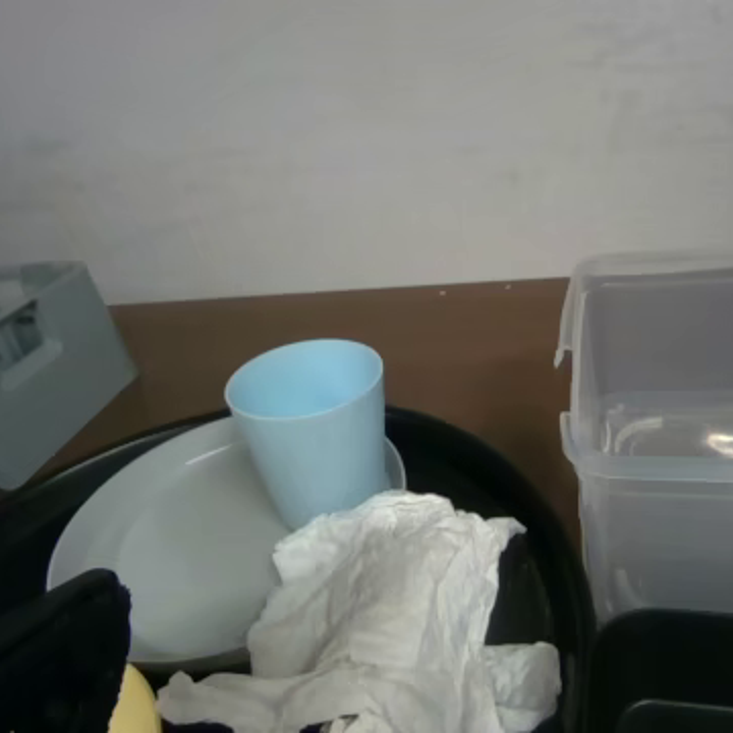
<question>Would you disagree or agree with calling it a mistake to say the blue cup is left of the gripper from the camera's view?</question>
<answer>Disagree</answer>
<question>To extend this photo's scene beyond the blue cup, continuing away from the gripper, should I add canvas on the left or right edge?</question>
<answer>Left</answer>
